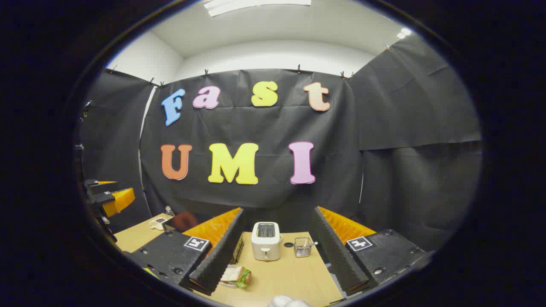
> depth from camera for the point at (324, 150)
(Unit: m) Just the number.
0.877
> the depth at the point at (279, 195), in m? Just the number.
0.865
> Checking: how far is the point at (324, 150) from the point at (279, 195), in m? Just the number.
0.462
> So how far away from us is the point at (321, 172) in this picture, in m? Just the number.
0.874
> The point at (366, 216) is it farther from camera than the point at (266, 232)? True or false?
True
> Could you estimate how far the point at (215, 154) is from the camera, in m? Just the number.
0.870
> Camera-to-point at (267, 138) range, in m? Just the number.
0.898
